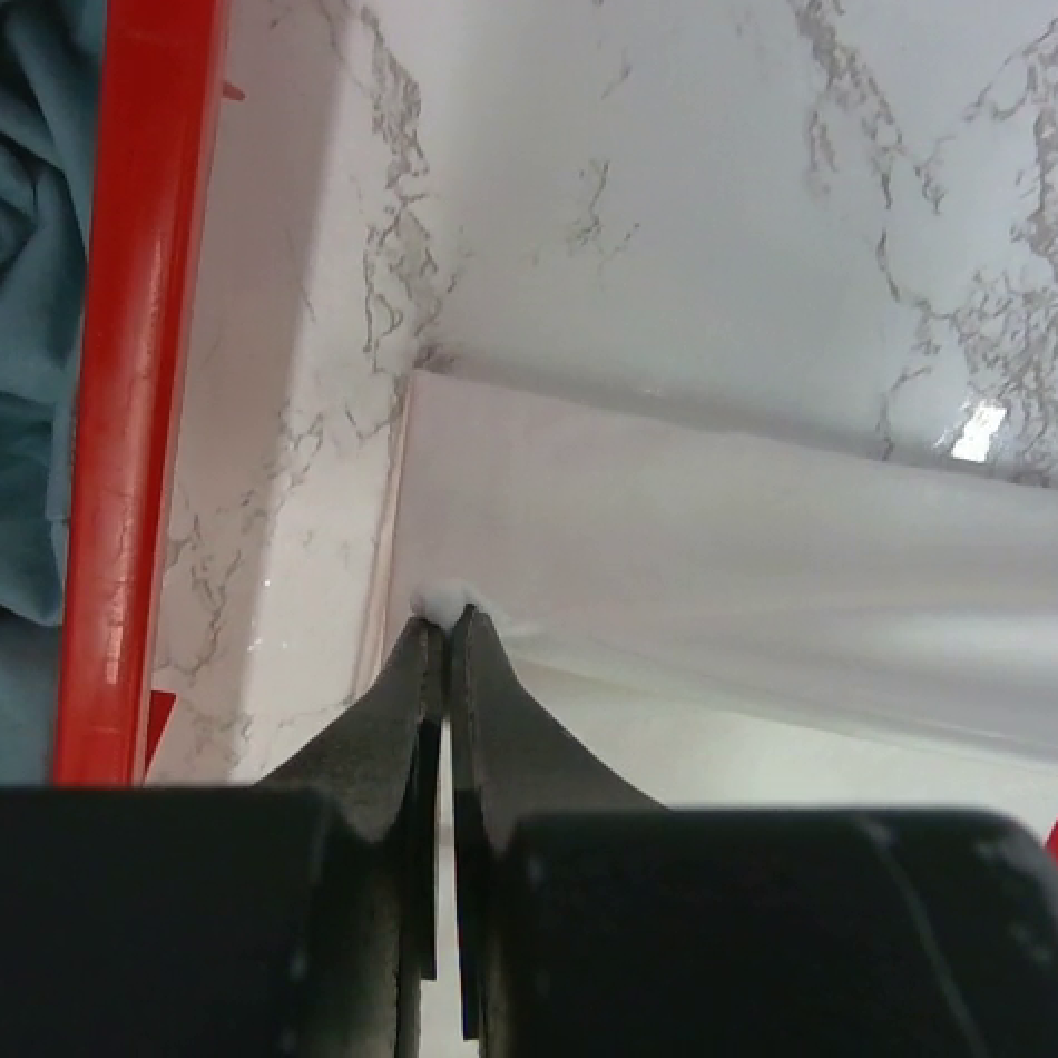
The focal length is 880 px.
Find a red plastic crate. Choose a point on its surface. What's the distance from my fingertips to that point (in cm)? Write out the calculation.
Where the fingertips would meet: pixel (448, 637), depth ≈ 14.9 cm
Red plastic crate: pixel (165, 43), depth ≈ 11.4 cm
Ahead = object depth − fingertip depth = 11.4 − 14.9 = -3.5 cm
Right of the fingertips ≈ -3.7 cm
Down from the fingertips ≈ -8.2 cm
Distance = √(ahead² + right² + down²) = √((-3.5)² + (-3.7)² + (-8.2)²) = 9.7 cm
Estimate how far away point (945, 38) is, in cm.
19.2
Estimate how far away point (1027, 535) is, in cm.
23.4
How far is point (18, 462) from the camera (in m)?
0.19
